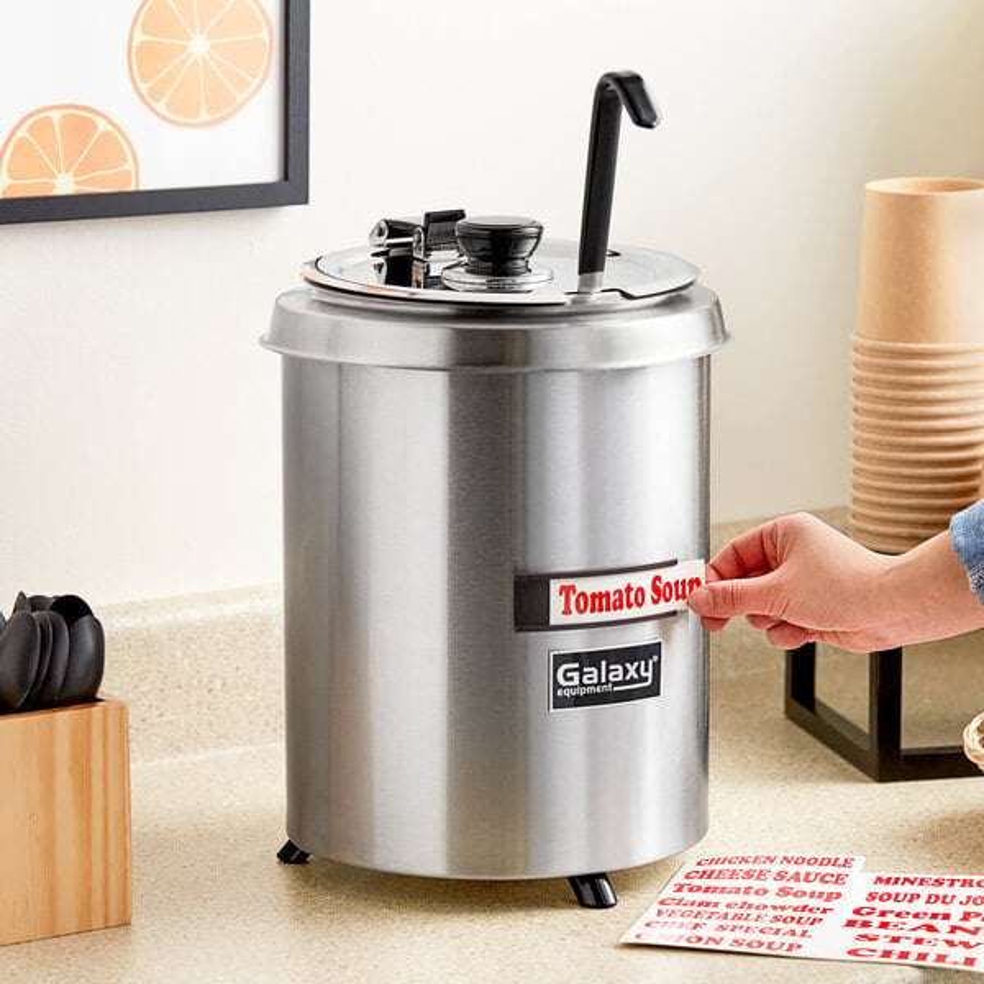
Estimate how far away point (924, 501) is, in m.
2.670
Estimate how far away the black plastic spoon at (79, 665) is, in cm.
235.5
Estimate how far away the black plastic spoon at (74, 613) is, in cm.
239.2
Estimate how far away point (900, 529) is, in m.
2.676
